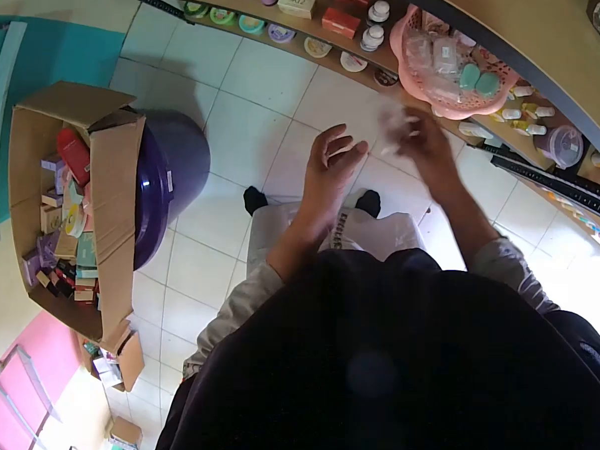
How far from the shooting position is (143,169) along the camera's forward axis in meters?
0.675

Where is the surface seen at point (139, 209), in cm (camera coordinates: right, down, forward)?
(-42.2, -4.2, 72.0)

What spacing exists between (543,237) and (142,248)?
155.4 centimetres

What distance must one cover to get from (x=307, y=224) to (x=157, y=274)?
4.076 ft

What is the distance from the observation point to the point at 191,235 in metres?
1.203

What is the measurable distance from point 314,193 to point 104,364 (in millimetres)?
1695

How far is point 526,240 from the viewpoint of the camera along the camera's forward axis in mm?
1092

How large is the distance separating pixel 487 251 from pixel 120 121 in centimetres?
69.1

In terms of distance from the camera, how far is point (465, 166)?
1034 millimetres

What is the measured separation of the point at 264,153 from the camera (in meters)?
1.091

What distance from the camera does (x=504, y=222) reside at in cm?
108.8

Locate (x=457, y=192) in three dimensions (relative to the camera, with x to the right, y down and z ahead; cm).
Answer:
(19.7, -4.3, 35.1)

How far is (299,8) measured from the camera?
0.447 meters

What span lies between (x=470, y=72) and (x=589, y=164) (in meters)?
0.479

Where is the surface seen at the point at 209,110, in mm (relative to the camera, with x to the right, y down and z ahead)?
(-348, -416, 1045)

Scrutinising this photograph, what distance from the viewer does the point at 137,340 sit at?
1.471 metres

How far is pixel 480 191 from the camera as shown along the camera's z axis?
1.055 metres
